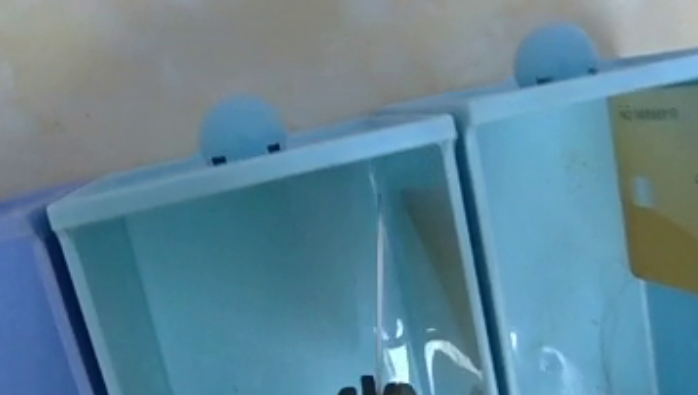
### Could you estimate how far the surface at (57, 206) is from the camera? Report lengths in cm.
About 14.8 cm.

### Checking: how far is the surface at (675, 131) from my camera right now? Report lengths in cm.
About 21.2 cm.

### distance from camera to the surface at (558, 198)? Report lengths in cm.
About 24.1 cm.

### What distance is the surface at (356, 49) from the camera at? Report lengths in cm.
About 23.1 cm.

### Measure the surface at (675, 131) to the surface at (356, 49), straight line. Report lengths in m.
About 0.085 m.

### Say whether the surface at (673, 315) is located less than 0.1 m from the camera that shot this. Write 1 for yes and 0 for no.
0

